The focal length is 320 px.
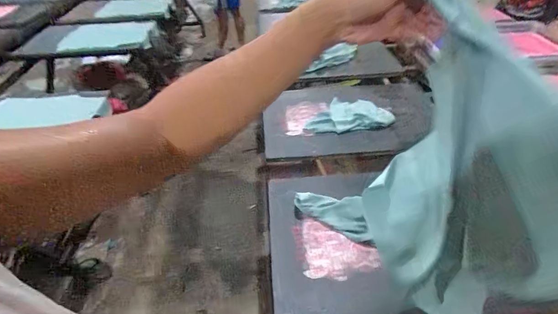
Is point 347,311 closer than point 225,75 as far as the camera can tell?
No

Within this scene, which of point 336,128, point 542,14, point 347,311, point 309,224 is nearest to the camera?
point 347,311

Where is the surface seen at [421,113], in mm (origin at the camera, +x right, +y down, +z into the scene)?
(486, -147, 1104)

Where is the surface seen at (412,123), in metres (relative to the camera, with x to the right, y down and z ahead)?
(0.454, -0.116, 1.106)

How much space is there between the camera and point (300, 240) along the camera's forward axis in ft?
2.396

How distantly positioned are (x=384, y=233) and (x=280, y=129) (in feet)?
1.956

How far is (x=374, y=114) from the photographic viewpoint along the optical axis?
106.3 cm

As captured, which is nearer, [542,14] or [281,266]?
[281,266]

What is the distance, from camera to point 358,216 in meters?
0.755

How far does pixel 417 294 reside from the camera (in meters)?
0.513

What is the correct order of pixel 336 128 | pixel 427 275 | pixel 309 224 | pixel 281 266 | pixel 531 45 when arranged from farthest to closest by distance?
pixel 531 45
pixel 336 128
pixel 309 224
pixel 281 266
pixel 427 275

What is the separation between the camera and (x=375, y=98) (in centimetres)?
127.7

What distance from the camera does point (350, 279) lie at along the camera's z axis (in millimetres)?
657

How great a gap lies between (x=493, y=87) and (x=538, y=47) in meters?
1.613

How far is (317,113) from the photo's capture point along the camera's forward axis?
1149mm

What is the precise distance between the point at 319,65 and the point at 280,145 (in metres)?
0.513

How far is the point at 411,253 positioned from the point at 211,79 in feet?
1.308

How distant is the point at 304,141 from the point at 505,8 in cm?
191.9

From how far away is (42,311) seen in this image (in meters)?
0.225

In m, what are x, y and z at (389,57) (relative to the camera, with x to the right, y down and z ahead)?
(0.543, -0.491, 1.592)

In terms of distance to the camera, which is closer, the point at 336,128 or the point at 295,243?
the point at 295,243

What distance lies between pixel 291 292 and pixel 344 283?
0.109m

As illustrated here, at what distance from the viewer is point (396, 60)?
5.260 ft
